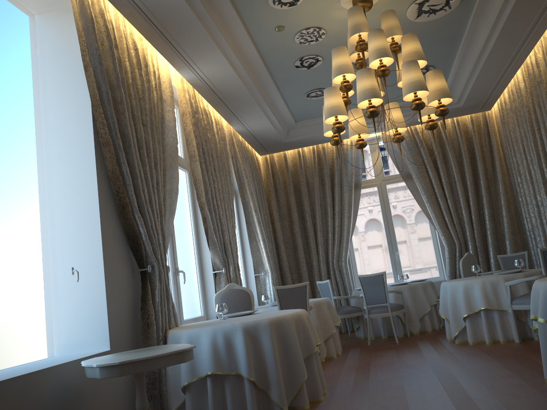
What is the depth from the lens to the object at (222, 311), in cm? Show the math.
Edge pixels: (223, 303), (223, 319)
Real span across the view ~ 17.3 cm
Span in the image = 319 - 303 = 16 px
Focal length ~ 470 px
Depth = focal length * real span / span in the image = 470 * 17.3 / 16 = 508.2 cm
